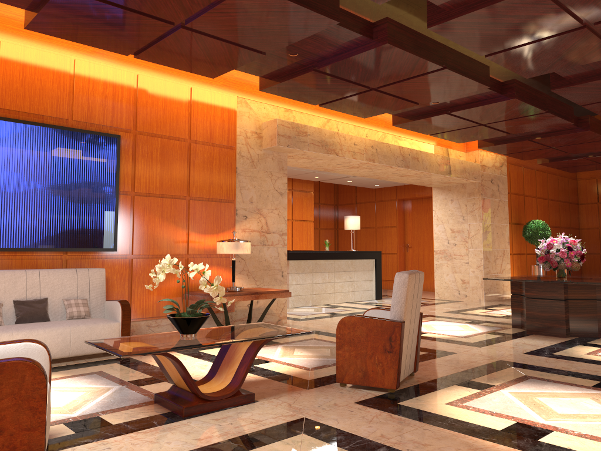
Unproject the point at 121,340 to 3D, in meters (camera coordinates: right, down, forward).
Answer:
(-1.29, 0.98, 3.75)

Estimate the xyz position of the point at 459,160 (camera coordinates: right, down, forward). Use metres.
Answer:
(3.50, -0.98, 11.48)

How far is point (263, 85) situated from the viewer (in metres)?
6.92

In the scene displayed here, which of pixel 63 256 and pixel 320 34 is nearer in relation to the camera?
pixel 320 34

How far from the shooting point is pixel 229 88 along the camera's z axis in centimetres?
781

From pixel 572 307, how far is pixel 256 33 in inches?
212

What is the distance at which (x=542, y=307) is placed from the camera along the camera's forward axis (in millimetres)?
7058

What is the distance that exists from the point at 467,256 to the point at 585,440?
932 cm

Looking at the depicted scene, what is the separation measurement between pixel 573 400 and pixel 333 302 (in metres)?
7.47

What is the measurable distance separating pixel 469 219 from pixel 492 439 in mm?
9553

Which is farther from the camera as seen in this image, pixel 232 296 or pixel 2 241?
pixel 232 296

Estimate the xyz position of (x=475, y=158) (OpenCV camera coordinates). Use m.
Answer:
(4.10, -1.09, 12.20)

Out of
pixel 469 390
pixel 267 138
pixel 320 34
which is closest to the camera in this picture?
pixel 469 390

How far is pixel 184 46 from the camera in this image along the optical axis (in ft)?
17.9

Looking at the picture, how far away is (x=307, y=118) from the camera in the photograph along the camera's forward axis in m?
8.90

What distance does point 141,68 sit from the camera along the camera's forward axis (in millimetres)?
6862

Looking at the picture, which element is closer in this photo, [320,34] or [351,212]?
[320,34]

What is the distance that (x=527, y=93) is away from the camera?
7.62 m

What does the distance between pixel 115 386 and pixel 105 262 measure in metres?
2.28

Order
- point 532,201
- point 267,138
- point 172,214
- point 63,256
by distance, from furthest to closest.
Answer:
point 532,201 → point 267,138 → point 172,214 → point 63,256

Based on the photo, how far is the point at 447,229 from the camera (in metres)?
12.6

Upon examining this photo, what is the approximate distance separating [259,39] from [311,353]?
3412mm

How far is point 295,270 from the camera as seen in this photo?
417 inches
